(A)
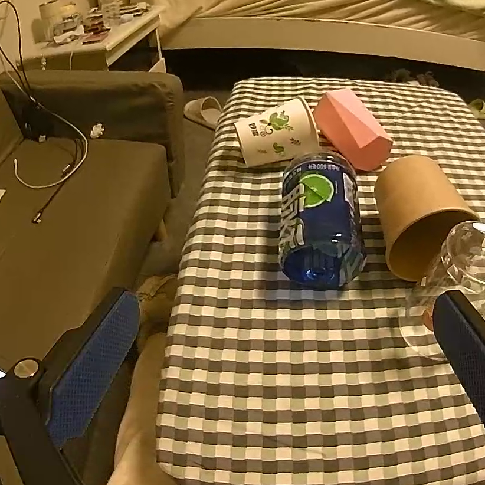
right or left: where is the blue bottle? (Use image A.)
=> right
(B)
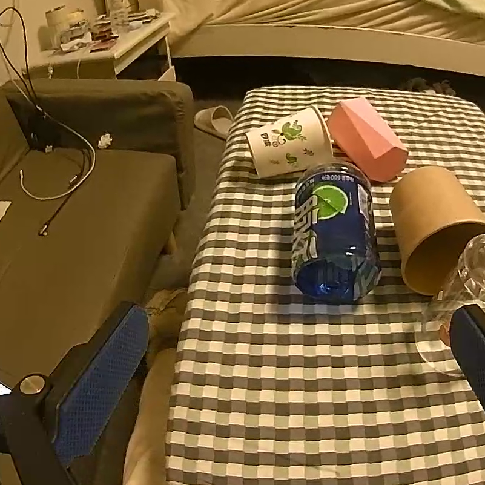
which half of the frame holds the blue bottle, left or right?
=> right
